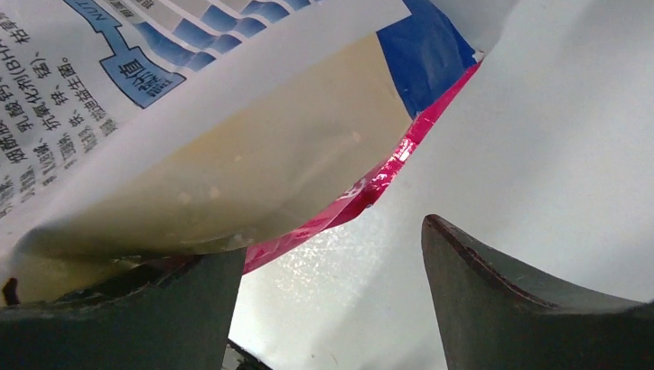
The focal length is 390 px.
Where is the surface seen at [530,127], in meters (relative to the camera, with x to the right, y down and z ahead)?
(0.095, -0.027, 0.178)

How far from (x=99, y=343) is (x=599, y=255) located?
0.217 meters

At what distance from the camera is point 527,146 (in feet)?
0.599

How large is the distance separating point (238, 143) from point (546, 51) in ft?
0.457

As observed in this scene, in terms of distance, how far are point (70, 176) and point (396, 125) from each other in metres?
0.086

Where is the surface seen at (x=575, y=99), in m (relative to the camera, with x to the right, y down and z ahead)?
(0.108, -0.037, 0.164)

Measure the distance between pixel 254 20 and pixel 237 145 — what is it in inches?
1.49

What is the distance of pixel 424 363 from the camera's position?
0.950 feet

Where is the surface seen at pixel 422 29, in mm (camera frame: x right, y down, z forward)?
(33, -54, 132)

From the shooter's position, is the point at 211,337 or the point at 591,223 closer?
the point at 211,337

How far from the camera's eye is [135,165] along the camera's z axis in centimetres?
8.6

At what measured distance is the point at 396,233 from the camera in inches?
9.49

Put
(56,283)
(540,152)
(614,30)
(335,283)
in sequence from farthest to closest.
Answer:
(335,283) > (540,152) > (614,30) > (56,283)

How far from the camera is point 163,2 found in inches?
4.23

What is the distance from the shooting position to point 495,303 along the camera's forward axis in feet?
0.265

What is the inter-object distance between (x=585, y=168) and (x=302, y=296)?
8.60 inches

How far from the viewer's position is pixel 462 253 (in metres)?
0.102

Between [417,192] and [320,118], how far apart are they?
129 millimetres

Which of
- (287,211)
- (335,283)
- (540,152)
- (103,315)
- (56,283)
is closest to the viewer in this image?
(103,315)

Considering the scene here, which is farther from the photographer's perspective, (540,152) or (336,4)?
(540,152)

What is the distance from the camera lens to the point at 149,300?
0.077 meters

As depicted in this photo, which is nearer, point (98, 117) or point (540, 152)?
point (98, 117)

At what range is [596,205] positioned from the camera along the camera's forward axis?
7.17 inches
